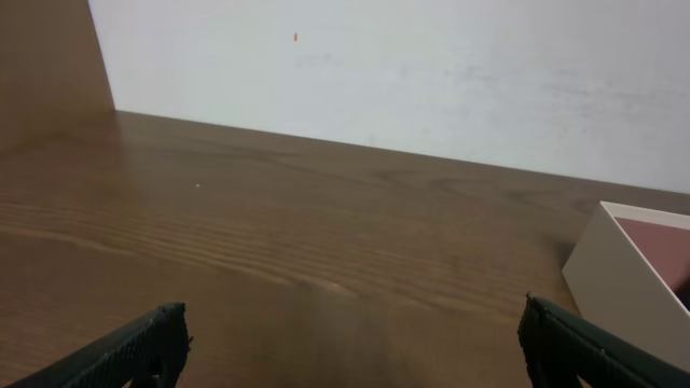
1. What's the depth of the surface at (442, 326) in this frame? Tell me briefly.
The depth is 30.2 centimeters.
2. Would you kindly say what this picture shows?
It shows a mostly empty wood-grain surface seen past two dark gripper fingers, with a pale open container partly in view on the right.
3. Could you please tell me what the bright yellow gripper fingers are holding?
The gripper fingers are actually black rather than yellow, and they aren't holding anything.
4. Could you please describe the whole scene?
A brown wood-grain surface fills most of the view, with a plain white upright surface behind it and a brown upright panel at the left. Part of a pale, open-topped container with a reddish interior shows at the right edge. Two dark gripper fingers reach in from the bottom corners, and nothing is held between them.
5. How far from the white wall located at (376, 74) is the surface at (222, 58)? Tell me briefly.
About 26.2 centimeters, straight-line.
